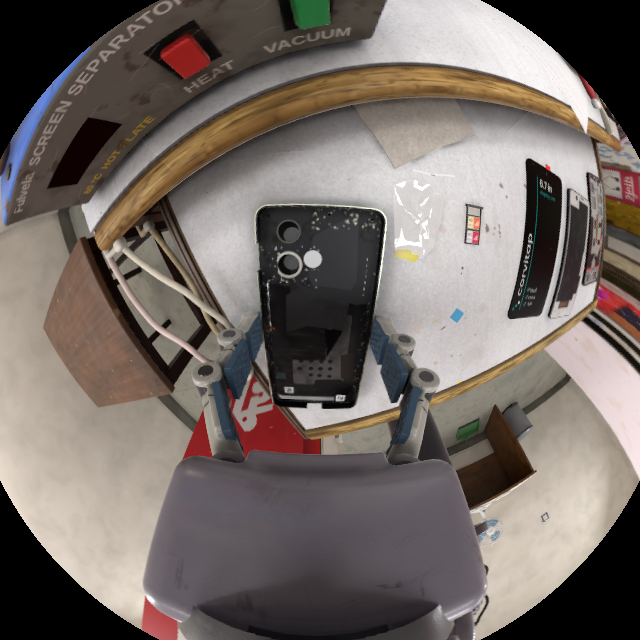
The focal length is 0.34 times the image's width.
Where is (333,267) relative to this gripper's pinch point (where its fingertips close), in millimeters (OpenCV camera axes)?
(11, -44, -8)

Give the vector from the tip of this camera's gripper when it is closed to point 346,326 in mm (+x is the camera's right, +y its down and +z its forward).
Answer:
(22, -6, 23)

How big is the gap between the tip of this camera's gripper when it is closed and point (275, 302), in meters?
0.040

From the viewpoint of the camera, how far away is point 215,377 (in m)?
0.085

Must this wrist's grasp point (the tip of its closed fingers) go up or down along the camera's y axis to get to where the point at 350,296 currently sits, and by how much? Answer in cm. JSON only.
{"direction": "up", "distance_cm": 2.6}

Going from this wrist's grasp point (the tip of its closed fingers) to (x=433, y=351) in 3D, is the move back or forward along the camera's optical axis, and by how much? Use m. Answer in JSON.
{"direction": "forward", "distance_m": 0.038}

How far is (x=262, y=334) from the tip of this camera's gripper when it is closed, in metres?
0.039

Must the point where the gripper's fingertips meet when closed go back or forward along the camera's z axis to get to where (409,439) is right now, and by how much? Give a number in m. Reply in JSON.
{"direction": "back", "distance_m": 0.072}

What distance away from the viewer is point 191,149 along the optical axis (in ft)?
0.215

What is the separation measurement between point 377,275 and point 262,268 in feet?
0.238

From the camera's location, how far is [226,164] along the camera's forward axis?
10.5 cm

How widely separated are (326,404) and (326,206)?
163mm

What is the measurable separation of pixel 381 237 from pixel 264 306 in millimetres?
88

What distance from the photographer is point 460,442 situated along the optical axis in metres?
1.717

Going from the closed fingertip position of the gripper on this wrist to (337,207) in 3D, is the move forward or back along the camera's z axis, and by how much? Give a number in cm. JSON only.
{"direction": "back", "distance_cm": 3.1}

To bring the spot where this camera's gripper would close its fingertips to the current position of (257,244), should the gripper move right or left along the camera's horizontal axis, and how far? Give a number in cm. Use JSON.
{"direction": "left", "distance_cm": 3.9}

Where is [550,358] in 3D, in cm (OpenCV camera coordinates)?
(224.4, 37.5, 120.7)

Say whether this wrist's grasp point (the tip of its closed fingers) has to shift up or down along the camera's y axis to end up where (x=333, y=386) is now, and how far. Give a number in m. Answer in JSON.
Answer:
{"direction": "down", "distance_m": 0.051}

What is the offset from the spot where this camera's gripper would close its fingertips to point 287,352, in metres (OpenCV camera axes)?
(-0.024, 0.016, 0.034)

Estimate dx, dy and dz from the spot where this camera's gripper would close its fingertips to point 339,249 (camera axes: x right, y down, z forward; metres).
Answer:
(0.014, -0.054, -0.014)
